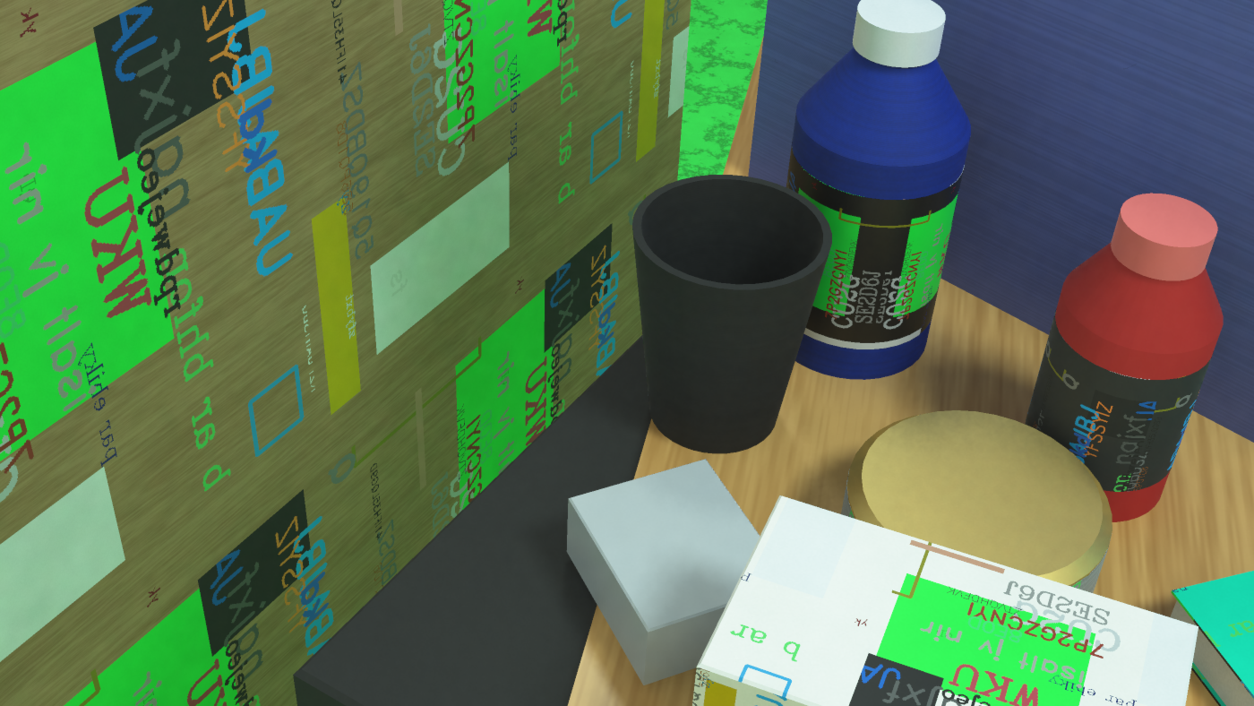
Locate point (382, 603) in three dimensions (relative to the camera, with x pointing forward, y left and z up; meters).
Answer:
(0.508, 0.079, -0.081)

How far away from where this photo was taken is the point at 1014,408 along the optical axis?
0.593 metres

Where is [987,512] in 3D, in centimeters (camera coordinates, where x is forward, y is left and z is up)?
(50.0, -11.4, -5.1)

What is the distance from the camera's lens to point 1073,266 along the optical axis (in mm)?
605

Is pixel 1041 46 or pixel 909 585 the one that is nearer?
pixel 909 585

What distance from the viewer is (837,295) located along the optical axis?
0.579 meters

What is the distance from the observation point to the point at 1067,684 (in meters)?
0.395

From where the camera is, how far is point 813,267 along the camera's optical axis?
1.701 feet

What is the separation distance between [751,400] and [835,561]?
0.131m

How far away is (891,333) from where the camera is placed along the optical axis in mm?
590

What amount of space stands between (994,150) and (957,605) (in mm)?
247

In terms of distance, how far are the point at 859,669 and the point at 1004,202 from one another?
274 millimetres

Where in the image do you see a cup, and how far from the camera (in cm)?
(725, 328), 52.0 cm

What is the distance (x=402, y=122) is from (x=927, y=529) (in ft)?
1.946

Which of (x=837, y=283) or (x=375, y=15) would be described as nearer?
(x=837, y=283)

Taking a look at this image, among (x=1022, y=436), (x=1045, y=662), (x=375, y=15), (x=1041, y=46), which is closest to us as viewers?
(x=1045, y=662)

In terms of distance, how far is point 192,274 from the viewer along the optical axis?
2.880ft

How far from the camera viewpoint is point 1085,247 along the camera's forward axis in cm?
59.8
